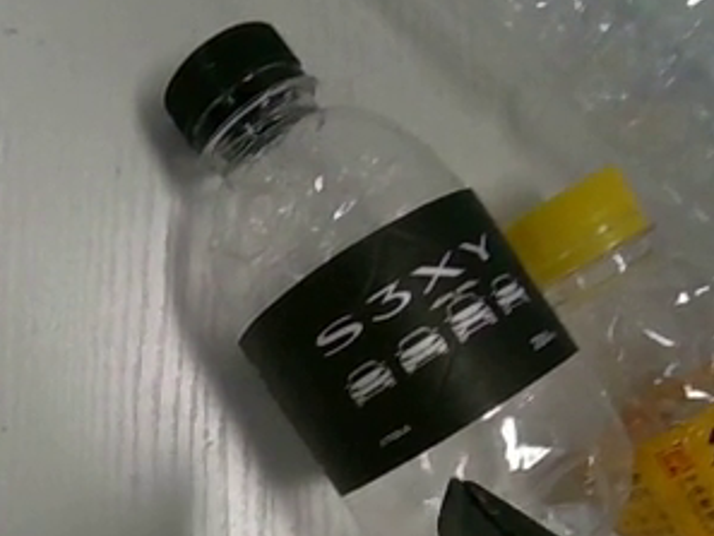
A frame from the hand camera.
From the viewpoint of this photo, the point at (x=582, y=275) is 0.239 m away.
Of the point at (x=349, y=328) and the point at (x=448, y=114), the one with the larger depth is the point at (x=448, y=114).
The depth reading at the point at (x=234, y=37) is 0.222 m.
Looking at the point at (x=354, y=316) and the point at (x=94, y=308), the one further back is the point at (x=94, y=308).
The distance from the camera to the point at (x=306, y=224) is 0.198 m.
